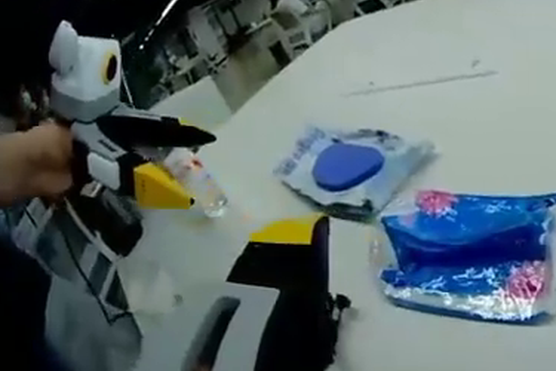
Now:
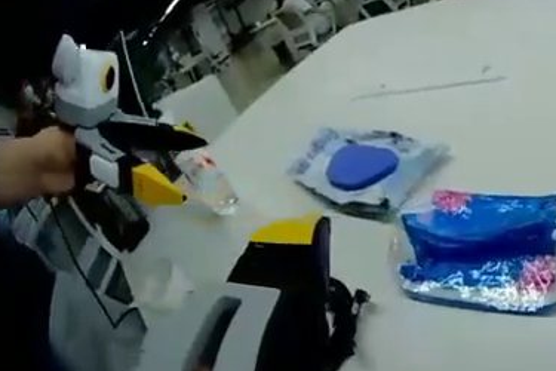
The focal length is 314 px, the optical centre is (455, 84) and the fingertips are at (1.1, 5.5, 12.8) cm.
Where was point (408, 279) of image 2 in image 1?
[390, 285]
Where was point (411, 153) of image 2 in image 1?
[397, 151]
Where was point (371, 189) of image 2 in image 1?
[355, 189]
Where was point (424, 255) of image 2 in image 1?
[407, 260]
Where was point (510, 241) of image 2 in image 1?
[496, 245]
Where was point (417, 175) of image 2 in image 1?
[403, 175]
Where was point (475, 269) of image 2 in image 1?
[459, 274]
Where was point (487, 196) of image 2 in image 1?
[473, 197]
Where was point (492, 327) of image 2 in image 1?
[479, 335]
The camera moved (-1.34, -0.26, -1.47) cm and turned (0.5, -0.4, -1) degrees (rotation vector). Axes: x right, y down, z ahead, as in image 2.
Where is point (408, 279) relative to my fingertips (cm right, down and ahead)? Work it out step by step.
In image 1: (390, 285)
Lens distortion: too large to triangulate
Depth ≈ 21.4 cm
Right of the camera ≈ -3.8 cm
Down from the camera ≈ 15.6 cm
From the fingertips = (right, down, depth) - fingertips = (-3.8, 15.6, 21.4) - (1.1, 5.5, 12.8) = (-4.9, 10.1, 8.6) cm
Would the fingertips close on that exact spot? no
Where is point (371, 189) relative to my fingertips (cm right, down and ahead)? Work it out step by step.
In image 1: (355, 189)
Lens distortion: too large to triangulate
Depth ≈ 32.8 cm
Right of the camera ≈ -9.4 cm
Down from the camera ≈ 11.7 cm
From the fingertips = (right, down, depth) - fingertips = (-9.4, 11.7, 32.8) - (1.1, 5.5, 12.8) = (-10.5, 6.2, 20.0) cm
Would the fingertips close on that exact spot? no
